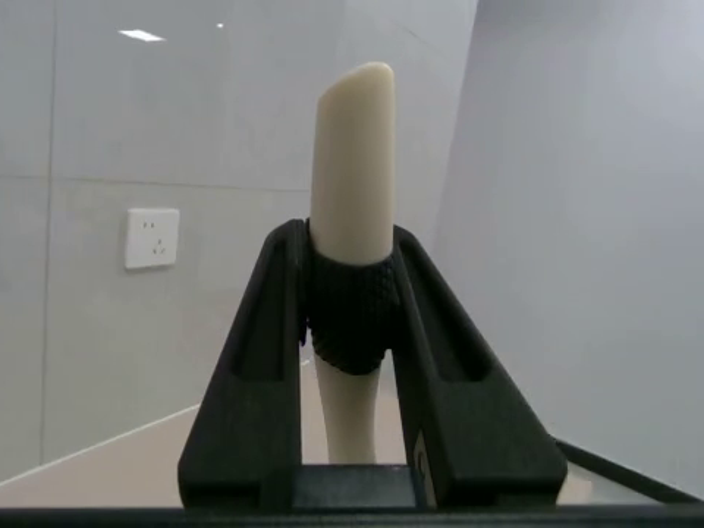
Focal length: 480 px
Estimate how far the point at x=371, y=110 lies from the point at x=140, y=197 in the physical scene. Answer in meters. Leave out the unit. 0.524
For this image, determine the depth of the point at x=160, y=175. Answer in meters. Leave out the unit. 0.555
Depth of the point at x=140, y=197 from the viewer, in meters? Leave out the unit. 0.540
how about the point at x=27, y=165, is it farther than 0.59m from the camera
(Y/N) N
What's the camera's distance to the point at x=693, y=166, in meters? Leave out the unit. 1.366
Between the point at x=668, y=203 and the point at x=687, y=165, how far is it, in meters? Leave out the unit. 0.113
How far from the camera would you say the point at x=687, y=165 is, in meters? Leave out the unit. 1.369
Estimate the camera's range to the point at x=371, y=110. Answer in meters. Leave out the unit. 0.081
